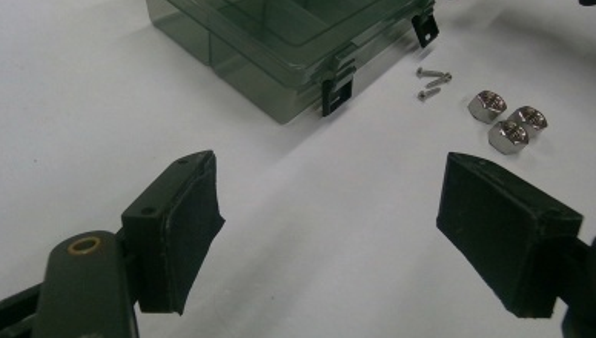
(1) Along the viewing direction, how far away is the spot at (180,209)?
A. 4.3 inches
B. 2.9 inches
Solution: B. 2.9 inches
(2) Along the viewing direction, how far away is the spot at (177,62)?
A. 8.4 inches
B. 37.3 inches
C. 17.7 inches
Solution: A. 8.4 inches
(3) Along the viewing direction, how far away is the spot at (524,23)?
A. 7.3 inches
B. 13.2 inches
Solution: B. 13.2 inches
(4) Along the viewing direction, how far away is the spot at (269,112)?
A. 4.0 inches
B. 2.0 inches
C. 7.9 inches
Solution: C. 7.9 inches
